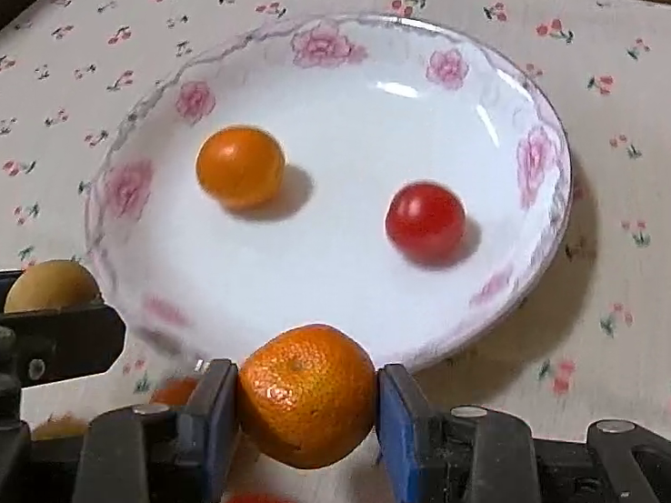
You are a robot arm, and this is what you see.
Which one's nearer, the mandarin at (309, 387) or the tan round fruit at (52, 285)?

the mandarin

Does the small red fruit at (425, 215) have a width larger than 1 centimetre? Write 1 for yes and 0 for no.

1

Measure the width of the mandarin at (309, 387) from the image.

about 3.0 centimetres

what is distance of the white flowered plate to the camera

about 30.2 centimetres

